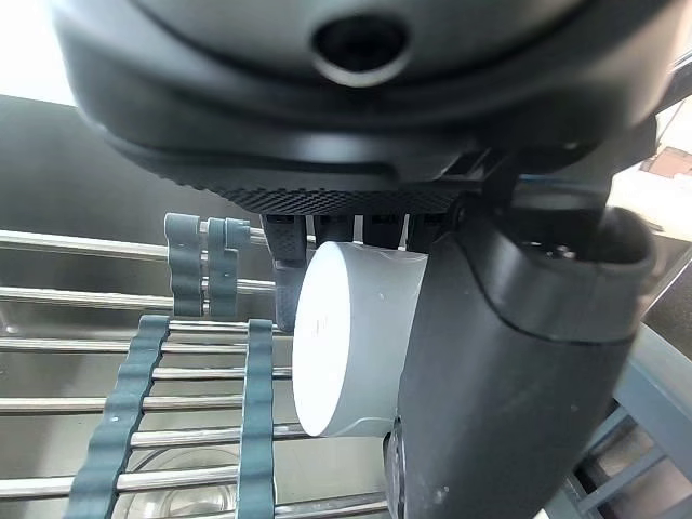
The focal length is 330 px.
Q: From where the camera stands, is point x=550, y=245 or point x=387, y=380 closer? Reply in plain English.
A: Looks like point x=550, y=245.
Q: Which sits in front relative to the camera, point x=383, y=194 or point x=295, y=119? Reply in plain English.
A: That's point x=295, y=119.
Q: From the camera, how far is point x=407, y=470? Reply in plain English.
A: About 78 millimeters.
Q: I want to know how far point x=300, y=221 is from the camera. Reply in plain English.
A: That's 137 millimeters.
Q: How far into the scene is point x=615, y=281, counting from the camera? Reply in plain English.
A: About 51 millimeters.
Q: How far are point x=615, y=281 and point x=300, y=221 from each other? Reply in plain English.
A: Best guess: 110 millimeters.
